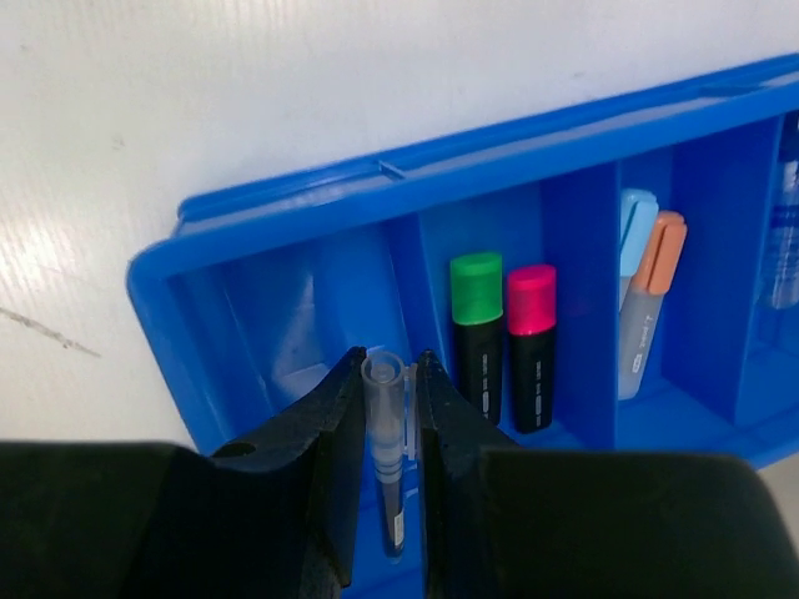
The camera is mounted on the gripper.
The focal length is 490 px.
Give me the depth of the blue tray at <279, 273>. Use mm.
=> around 225 mm
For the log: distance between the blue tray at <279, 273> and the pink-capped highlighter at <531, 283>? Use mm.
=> around 123 mm
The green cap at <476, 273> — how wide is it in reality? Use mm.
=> around 26 mm
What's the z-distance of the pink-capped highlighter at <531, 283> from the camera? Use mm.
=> around 247 mm
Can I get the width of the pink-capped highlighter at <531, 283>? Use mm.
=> around 25 mm
